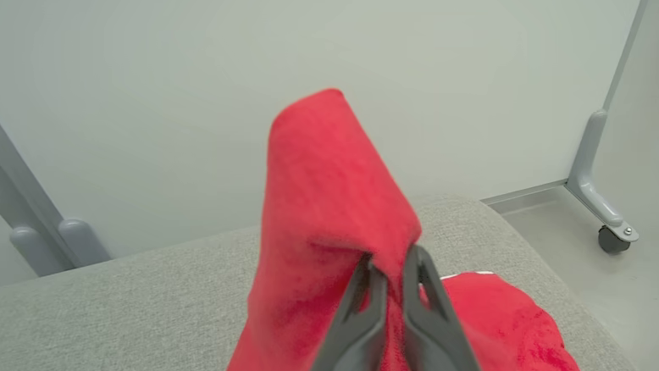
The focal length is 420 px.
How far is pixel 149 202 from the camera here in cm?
66.5

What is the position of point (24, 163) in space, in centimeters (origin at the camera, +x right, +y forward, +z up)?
(-40.3, 59.5, 2.7)

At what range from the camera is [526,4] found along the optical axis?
0.631 m

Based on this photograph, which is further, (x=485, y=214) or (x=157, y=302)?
(x=485, y=214)

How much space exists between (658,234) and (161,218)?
1021 millimetres

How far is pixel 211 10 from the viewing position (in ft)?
1.771

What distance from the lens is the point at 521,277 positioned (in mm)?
338

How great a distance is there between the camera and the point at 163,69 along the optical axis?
564mm

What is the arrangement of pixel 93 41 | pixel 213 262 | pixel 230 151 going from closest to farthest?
pixel 213 262 < pixel 93 41 < pixel 230 151

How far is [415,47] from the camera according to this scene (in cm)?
62.8

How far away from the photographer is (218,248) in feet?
1.312

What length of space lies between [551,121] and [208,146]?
2.042 feet

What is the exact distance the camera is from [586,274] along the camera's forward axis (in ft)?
2.579

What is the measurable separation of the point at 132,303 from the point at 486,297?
0.914ft

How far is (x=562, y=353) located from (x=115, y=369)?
0.304m

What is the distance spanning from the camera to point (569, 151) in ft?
2.752

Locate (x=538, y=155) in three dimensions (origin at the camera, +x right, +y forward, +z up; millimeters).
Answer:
(427, 821, 63)

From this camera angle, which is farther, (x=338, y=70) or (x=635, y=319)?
(x=635, y=319)

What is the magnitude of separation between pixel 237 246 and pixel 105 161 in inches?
12.73

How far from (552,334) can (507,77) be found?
0.542 metres

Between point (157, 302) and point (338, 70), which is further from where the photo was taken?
point (338, 70)

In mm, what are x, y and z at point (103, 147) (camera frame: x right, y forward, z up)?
(-304, 603, 49)

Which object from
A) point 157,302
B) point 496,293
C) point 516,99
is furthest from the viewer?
point 516,99
